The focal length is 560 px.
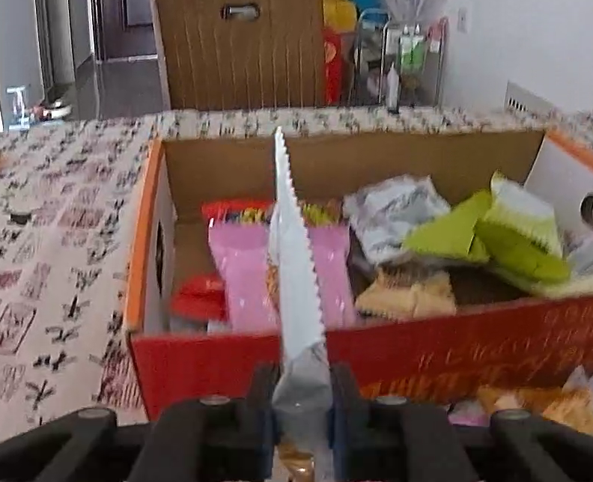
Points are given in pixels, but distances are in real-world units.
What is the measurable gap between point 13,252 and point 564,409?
1.264ft

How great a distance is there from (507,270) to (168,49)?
0.976 meters

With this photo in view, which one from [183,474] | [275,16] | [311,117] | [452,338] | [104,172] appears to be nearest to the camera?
[183,474]

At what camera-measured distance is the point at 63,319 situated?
327mm

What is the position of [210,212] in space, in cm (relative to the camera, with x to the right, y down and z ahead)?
(-6.2, -2.1, 39.9)

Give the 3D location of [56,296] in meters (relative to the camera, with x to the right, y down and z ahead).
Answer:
(-0.159, 0.037, 0.347)

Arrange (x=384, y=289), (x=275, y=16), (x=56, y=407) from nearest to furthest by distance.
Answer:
(x=56, y=407) → (x=384, y=289) → (x=275, y=16)

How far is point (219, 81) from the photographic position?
117.1 cm

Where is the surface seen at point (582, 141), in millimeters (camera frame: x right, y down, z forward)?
(368, -128, 648)

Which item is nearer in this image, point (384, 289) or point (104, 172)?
point (384, 289)

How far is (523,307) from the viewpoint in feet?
0.755

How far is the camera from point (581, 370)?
25.9 cm

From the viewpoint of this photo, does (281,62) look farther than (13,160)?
Yes

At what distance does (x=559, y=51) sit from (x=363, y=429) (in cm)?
149.8

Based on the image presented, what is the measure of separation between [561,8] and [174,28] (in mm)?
985

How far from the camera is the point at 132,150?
1.901 ft

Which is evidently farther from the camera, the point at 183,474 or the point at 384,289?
the point at 384,289

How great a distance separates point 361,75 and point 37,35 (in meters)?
2.136

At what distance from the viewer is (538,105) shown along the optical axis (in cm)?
145.2

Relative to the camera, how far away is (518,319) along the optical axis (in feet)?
0.768

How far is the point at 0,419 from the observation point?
251mm

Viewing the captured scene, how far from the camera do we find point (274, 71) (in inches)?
47.67

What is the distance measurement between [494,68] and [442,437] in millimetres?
1818
